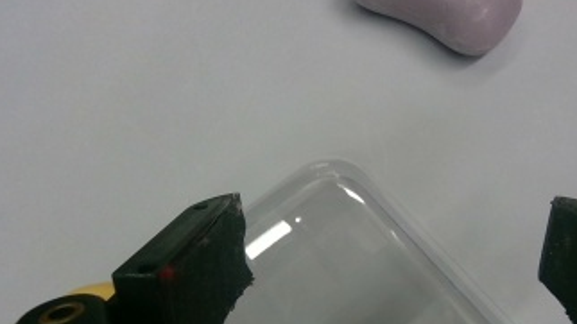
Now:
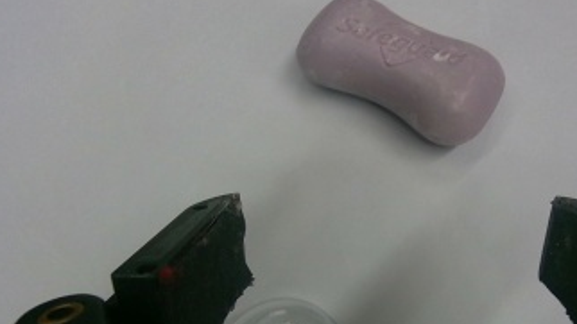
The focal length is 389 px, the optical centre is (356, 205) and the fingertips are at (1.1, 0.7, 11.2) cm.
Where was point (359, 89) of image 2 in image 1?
[396, 7]
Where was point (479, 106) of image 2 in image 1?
[500, 16]
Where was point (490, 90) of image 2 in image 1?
[510, 3]
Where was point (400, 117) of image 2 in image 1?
[428, 32]
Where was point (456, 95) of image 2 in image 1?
[480, 5]
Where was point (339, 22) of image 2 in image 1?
out of view
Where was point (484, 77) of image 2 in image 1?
out of view
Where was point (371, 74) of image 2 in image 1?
out of view
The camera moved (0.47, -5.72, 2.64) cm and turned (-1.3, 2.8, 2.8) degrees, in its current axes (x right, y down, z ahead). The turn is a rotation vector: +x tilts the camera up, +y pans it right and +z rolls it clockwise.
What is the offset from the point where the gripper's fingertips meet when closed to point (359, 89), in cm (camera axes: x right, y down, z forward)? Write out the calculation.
Match in image 1: (396, 7)
Lens distortion: small
Without the rotation = (396, 7) rotated by (1.3, -2.8, -2.8) degrees = (367, -5)
Parallax in y = -5 - 89 = -94 px
Pixels from centre = -5 - 205 = -210 px
Depth = (focal length · move down - pixels from centre · move ahead) / parallax = (389 · (-5.72) - (-210) · 2.64) / (-94) = (-2225.08 - (-554.4)) / (-94) = -1670.68 / (-94) = 17.8 cm
Right of the camera = (x - centre x) · depth / focal length = (359 - 356) · 17.8 / 389 = 0.1 cm
Down from the camera = (y - centre y) · depth / focal length = (89 - 205) · 17.8 / 389 = -5.3 cm
From the fingertips = (right, down, depth) - fingertips = (0.1, -5.3, 17.8) - (1.1, 0.7, 11.2) = (-1.0, -6.0, 6.6) cm
Would the fingertips close on that exact spot? no
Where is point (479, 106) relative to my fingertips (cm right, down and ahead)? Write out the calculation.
Match in image 1: (500, 16)
Lens distortion: small
Without the rotation = (500, 16) rotated by (1.3, -2.8, -2.8) degrees = (471, 2)
Parallax in y = 2 - 106 = -104 px
Pixels from centre = 2 - 205 = -203 px
Depth = (focal length · move down - pixels from centre · move ahead) / parallax = (389 · (-5.72) - (-203) · 2.64) / (-104) = (-2225.08 - (-535.92)) / (-104) = -1689.16 / (-104) = 16.2 cm
Right of the camera = (x - centre x) · depth / focal length = (479 - 356) · 16.2 / 389 = 5.1 cm
Down from the camera = (y - centre y) · depth / focal length = (106 - 205) · 16.2 / 389 = -4.1 cm
From the fingertips = (right, down, depth) - fingertips = (5.1, -4.1, 16.2) - (1.1, 0.7, 11.2) = (4.0, -4.8, 5.0) cm
Would the fingertips close on that exact spot? no
